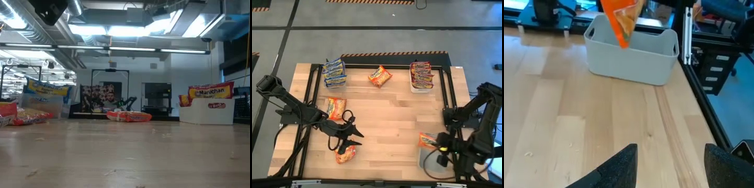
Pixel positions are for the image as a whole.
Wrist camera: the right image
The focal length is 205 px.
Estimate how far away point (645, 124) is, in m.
0.383
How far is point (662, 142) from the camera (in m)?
0.362
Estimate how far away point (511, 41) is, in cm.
47.7
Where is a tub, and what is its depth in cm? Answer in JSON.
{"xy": [630, 51], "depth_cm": 40.1}
